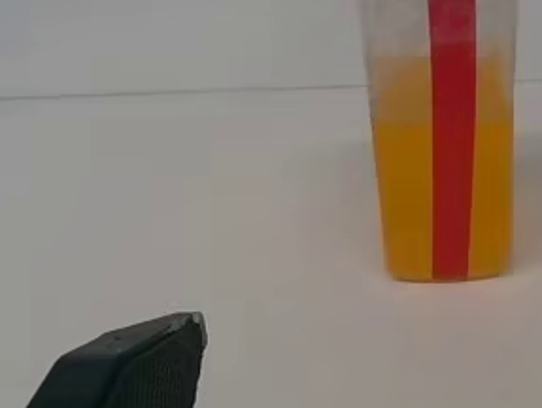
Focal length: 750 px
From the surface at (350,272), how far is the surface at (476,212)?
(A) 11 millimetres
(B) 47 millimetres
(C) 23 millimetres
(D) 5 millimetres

B

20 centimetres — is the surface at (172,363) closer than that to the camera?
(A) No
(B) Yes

B

